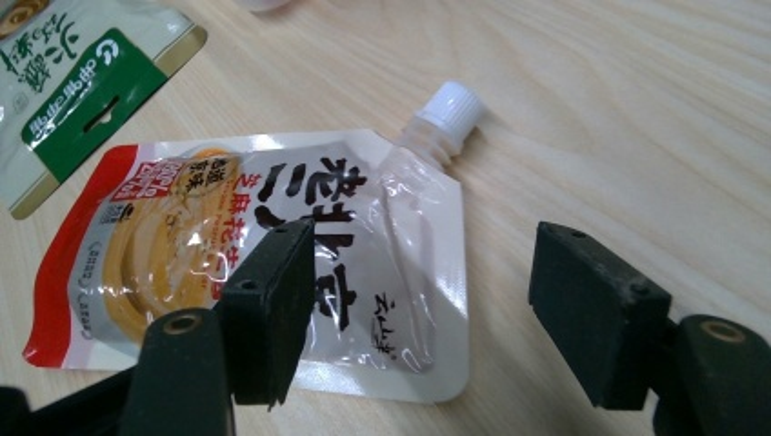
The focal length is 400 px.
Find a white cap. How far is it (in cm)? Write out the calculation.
Location: (453, 111)
Edge pixels: (434, 97), (469, 131)
Span in pixels = √((469 − 434)² + (131 − 97)²) = 49 px
Actual span ≈ 1.6 cm
Distance from the camera = focal length × actual span ÷ span in pixels = 400 × 1.6 ÷ 49 = 13.1 cm
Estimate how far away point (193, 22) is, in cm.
20.5
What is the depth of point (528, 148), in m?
0.13
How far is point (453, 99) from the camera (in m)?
0.13
